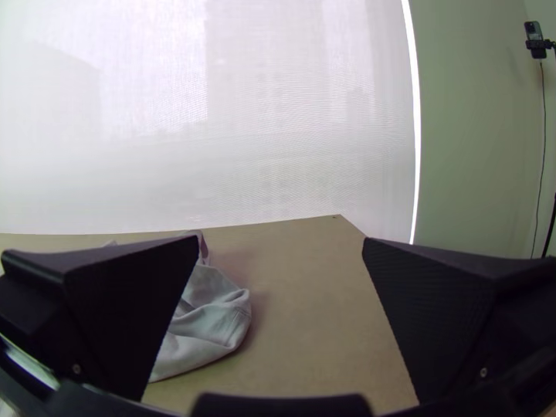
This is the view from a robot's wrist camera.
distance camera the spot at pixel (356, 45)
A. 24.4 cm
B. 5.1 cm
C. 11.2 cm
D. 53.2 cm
D

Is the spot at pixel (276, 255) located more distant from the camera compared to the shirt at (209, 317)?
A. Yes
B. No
A

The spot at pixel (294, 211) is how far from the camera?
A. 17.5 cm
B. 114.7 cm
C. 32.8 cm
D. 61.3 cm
D

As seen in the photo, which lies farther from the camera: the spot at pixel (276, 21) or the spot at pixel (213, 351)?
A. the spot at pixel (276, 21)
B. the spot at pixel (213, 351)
A

